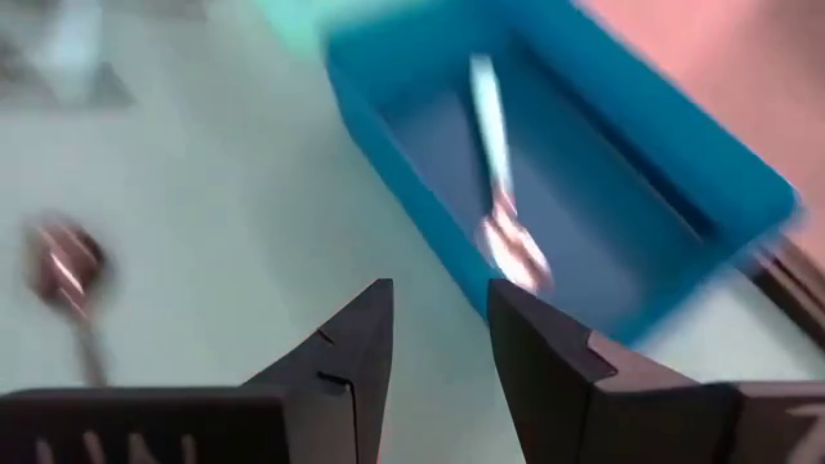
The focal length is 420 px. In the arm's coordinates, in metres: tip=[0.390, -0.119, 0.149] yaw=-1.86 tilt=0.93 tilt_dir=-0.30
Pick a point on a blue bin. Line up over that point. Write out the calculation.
Blue bin: at (649, 197)
Going straight down, the gripper lands at: (426, 413)
Error right in the image ~ 0.167 m
Error up in the image ~ 0.150 m
Image right, in the arm's axes = (cos(yaw), sin(yaw)) = (cos(-1.86), sin(-1.86)) = (-0.285, -0.958)
Image up, in the arm's axes = (-sin(yaw), cos(yaw)) = (0.958, -0.285)
Move = error right * image right + error up * image up = 0.167 * (-0.285, -0.958) + 0.150 * (0.958, -0.285) = (0.096, -0.203) m
Goal = tip + move = (0.390, -0.119) + (0.096, -0.203) = (0.486, -0.322) m
Distance to move = sqrt(0.096**2 + (-0.203)**2) = 0.225 m
Already lined up (within 0.02 m)? 0.225 >= 0.02, so no
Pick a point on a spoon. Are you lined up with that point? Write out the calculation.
Spoon: at (505, 239)
Going straight down, the gripper lands at: (426, 413)
Error right in the image ~ 0.053 m
Error up in the image ~ 0.105 m
Image right, in the arm's axes = (cos(yaw), sin(yaw)) = (cos(-1.86), sin(-1.86)) = (-0.285, -0.958)
Image up, in the arm's axes = (-sin(yaw), cos(yaw)) = (0.958, -0.285)
Move = error right * image right + error up * image up = 0.053 * (-0.285, -0.958) + 0.105 * (0.958, -0.285) = (0.085, -0.081) m
Goal = tip + move = (0.390, -0.119) + (0.085, -0.081) = (0.475, -0.200) m
Distance to move = sqrt(0.085**2 + (-0.081)**2) = 0.117 m
Lined up (within 0.02 m)? 0.117 >= 0.02, so no
